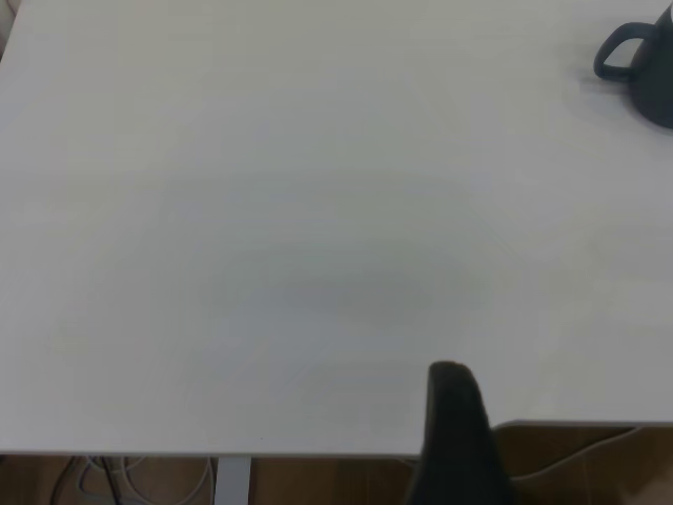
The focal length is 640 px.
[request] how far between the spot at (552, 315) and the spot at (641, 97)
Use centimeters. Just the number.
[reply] 21.9
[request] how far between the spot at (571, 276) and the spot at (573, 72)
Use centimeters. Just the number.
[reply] 20.7
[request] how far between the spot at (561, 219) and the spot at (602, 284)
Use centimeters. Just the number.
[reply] 6.2
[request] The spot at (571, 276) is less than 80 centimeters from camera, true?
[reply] yes
